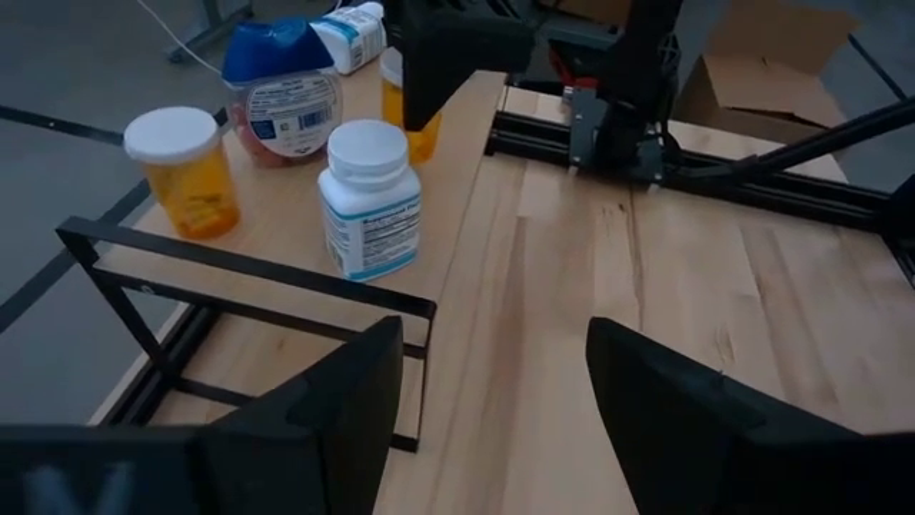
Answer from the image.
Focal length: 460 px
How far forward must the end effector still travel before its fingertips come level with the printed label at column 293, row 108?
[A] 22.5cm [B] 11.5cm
A
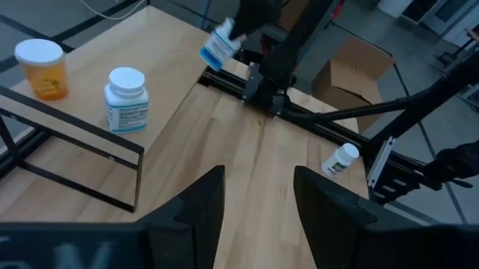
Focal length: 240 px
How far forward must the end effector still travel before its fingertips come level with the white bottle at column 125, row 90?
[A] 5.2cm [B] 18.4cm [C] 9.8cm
B
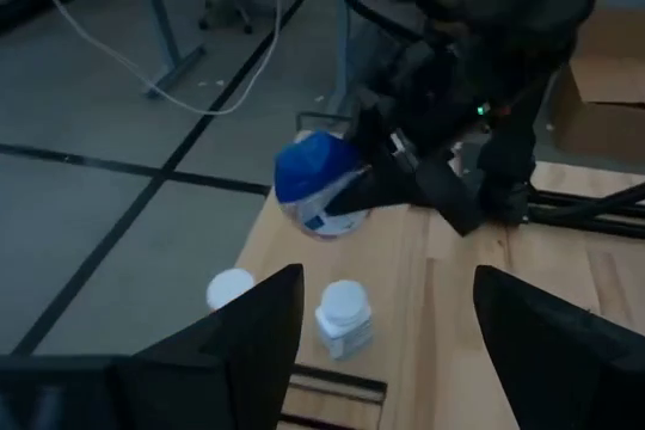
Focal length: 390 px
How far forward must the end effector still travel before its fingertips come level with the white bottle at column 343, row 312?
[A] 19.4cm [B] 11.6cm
A
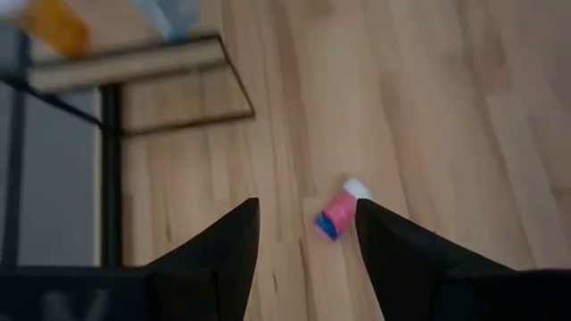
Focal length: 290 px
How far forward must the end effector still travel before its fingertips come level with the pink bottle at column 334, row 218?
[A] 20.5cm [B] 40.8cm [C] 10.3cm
A
